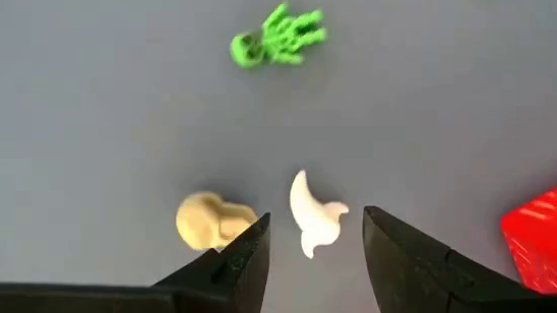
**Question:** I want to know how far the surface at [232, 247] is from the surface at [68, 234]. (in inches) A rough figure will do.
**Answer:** 4

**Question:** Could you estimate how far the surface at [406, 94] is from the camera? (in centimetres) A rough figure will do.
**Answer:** 14

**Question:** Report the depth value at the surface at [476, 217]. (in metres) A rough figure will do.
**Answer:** 0.15

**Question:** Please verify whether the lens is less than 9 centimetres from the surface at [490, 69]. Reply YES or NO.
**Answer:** NO.

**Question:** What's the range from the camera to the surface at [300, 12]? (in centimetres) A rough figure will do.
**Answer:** 13

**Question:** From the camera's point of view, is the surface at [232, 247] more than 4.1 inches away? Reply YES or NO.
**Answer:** NO.

